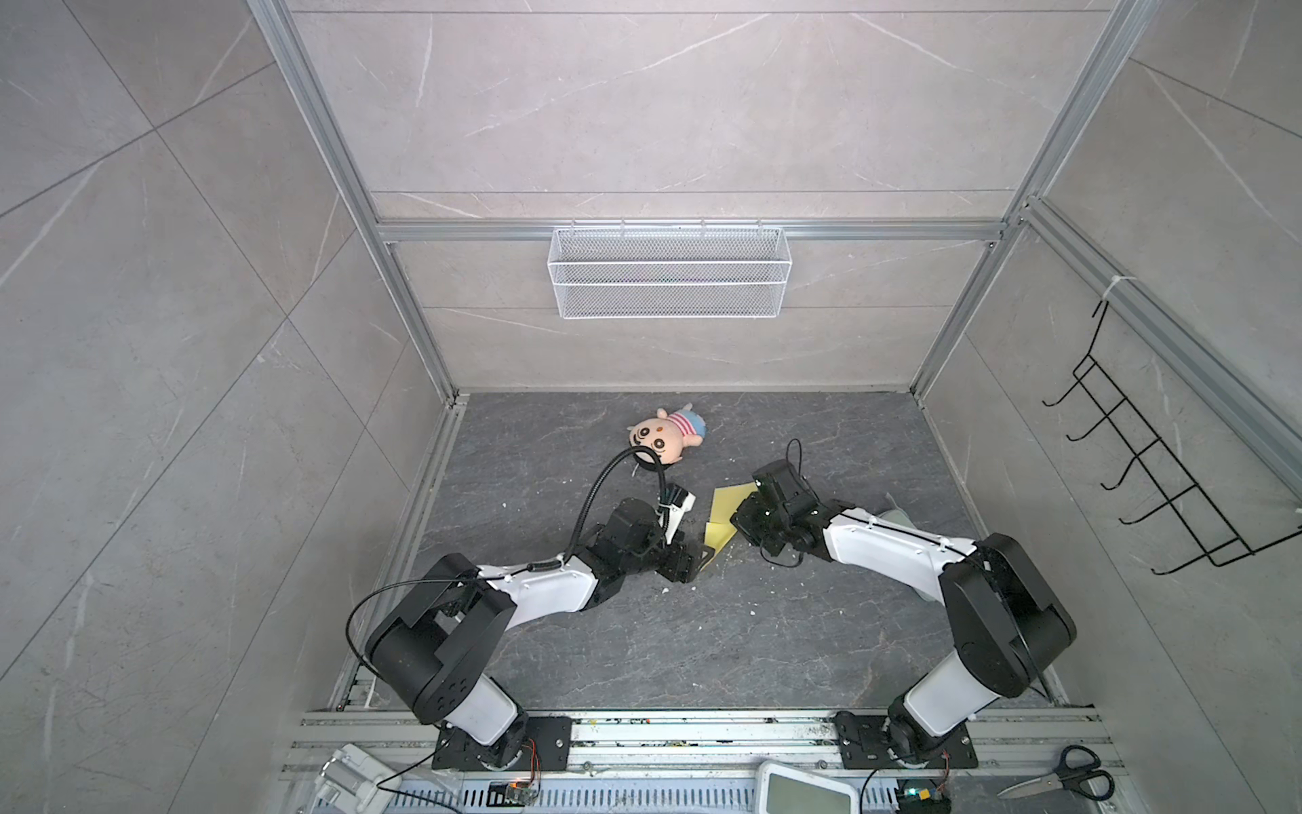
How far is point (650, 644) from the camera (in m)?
0.847
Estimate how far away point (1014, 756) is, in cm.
75.1
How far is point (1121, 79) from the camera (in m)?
0.749
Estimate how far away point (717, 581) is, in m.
0.918
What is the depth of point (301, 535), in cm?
78.0
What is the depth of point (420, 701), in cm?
43.2
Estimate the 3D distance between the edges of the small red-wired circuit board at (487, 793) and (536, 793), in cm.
8.9
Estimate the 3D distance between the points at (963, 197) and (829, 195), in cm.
25.5
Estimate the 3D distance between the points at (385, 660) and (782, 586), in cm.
66.5
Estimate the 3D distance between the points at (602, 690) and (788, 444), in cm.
64.1
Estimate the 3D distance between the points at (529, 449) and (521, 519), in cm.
18.0
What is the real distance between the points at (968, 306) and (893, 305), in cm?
14.8
